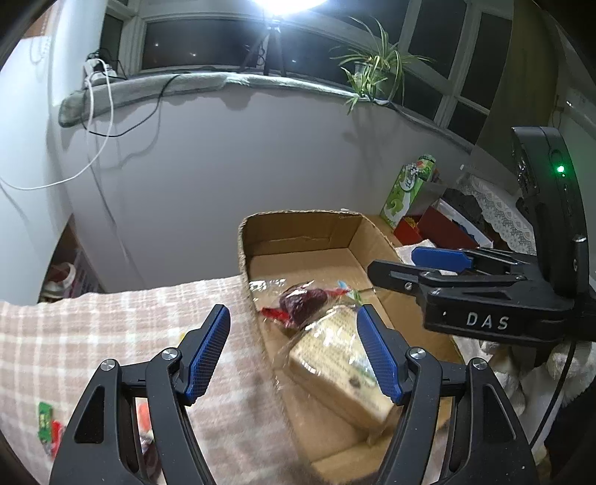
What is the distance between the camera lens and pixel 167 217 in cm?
56.6

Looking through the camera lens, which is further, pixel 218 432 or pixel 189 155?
pixel 189 155

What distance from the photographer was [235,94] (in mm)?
416

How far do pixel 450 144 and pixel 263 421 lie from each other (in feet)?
3.56

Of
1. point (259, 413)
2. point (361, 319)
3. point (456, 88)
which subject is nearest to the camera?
point (361, 319)

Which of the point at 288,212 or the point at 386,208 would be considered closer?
the point at 288,212

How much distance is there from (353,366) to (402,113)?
73.2 centimetres

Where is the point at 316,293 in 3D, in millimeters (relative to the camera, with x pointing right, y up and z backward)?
(21, -42, -209)

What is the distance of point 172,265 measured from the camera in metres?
0.69

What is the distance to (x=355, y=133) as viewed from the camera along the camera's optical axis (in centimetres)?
59.1

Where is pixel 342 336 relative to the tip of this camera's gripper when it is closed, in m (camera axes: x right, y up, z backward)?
(0.042, -0.041, -0.054)

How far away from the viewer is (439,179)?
30.38 inches

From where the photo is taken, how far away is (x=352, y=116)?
0.55 meters

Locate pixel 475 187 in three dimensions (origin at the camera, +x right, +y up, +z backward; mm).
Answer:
(925, 308, -869)

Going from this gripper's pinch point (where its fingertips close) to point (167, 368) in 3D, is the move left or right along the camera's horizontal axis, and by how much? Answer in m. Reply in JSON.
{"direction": "left", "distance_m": 0.044}

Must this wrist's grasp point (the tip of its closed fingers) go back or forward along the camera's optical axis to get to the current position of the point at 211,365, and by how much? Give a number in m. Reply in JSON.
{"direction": "back", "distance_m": 0.048}

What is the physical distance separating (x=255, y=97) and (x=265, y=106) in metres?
0.03

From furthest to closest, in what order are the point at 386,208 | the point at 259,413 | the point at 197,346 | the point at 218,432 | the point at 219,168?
1. the point at 386,208
2. the point at 219,168
3. the point at 259,413
4. the point at 218,432
5. the point at 197,346

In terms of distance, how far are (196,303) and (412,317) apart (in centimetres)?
23.4

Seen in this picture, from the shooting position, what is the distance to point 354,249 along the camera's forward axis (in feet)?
1.02

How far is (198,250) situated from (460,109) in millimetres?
2263

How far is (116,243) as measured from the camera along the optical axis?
545 millimetres

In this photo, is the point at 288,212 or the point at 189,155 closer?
the point at 288,212

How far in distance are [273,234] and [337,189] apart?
511mm

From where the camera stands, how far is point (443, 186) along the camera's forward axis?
0.75 m

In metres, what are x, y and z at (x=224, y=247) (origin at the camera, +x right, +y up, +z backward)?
(-0.226, 0.002, -0.720)

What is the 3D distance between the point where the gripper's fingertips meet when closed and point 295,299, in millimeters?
67
